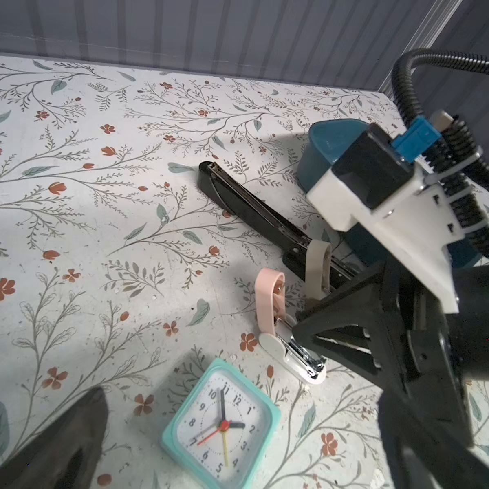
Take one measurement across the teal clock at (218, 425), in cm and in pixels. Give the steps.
Actual size ≈ 6.0 cm
Edge pixels: (183, 402), (263, 456)
Size in the image = √((263 − 183)² + (456 − 402)²) = 97 px
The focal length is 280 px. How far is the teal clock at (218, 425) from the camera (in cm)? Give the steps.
Depth = focal length × actual size / size in the image = 280 × 6.0 / 97 = 17.3 cm
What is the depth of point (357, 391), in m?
0.250
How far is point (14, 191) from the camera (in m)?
0.257
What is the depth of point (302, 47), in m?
0.590
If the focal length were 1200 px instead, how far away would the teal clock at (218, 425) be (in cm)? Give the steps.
Depth = focal length × actual size / size in the image = 1200 × 6.0 / 97 = 74.2 cm
